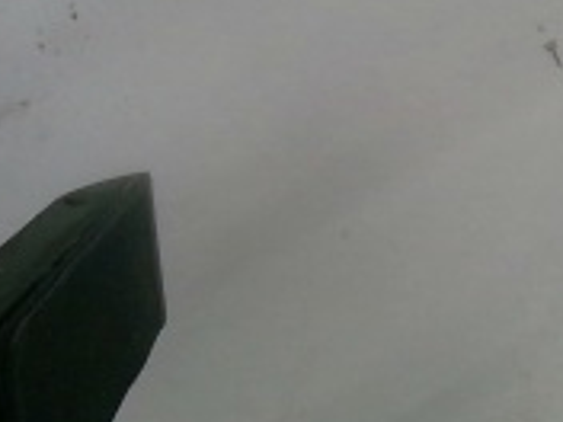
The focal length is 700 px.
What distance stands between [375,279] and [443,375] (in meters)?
0.033

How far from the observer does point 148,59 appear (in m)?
0.176

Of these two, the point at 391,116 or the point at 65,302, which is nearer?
the point at 65,302

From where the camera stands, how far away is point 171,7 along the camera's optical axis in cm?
17.4

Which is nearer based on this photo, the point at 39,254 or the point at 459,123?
the point at 39,254

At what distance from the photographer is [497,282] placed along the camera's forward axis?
0.186 metres

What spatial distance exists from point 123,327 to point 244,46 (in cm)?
10.1

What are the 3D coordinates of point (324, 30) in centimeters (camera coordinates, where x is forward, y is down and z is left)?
(17.6, -4.6, -1.1)

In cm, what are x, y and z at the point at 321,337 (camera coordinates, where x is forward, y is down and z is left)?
(18.7, 3.3, -1.1)

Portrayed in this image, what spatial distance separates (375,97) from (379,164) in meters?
0.018

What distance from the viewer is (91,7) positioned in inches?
6.85

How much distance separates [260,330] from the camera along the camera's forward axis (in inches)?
7.33

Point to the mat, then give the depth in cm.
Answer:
(542, 20), 17.7 cm

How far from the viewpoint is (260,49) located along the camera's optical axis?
17.6 centimetres

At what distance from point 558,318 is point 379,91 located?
8.1cm

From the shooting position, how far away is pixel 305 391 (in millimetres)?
189

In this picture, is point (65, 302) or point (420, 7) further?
point (420, 7)

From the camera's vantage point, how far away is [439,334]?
0.188m
